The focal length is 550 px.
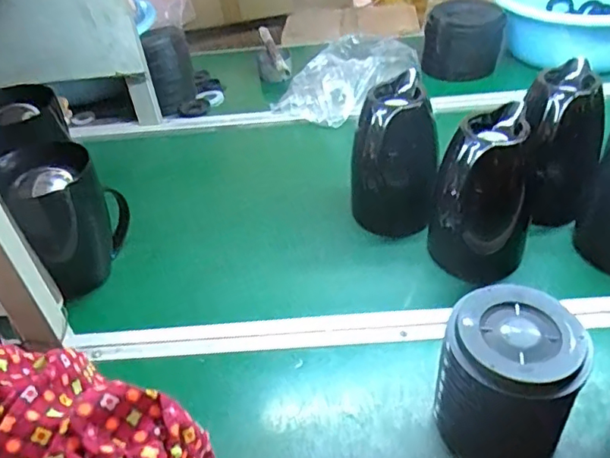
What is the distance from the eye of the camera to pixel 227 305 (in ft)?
2.74

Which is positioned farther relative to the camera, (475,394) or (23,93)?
(23,93)

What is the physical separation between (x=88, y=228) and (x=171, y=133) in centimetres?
43.6

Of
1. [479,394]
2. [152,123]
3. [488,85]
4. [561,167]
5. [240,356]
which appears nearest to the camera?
[479,394]

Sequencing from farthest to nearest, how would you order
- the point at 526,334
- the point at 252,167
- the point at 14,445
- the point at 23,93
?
the point at 252,167 → the point at 23,93 → the point at 526,334 → the point at 14,445

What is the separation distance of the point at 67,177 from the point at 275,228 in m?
0.32

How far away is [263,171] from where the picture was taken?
3.233 feet

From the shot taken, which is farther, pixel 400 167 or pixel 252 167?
pixel 252 167

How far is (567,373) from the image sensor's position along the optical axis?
0.46 metres

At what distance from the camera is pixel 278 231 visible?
2.860 feet

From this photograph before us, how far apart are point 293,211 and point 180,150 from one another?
0.975 ft

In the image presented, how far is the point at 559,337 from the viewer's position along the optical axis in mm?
489

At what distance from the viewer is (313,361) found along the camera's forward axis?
0.66 m

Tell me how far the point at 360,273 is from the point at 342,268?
2.8 centimetres

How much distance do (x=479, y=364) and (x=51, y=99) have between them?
0.75m

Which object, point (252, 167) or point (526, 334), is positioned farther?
point (252, 167)

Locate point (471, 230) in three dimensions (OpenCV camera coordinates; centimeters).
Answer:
(21.6, 0.1, 71.2)

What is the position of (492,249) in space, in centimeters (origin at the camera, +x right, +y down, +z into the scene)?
(24.8, 2.7, 72.7)

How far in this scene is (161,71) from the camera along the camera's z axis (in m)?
1.12

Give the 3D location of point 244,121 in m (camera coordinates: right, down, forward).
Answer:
(-0.120, -0.214, 1.099)

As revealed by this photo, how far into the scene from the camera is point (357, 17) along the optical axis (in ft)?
6.10

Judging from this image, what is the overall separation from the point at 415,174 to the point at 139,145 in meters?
0.56

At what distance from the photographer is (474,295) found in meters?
0.53
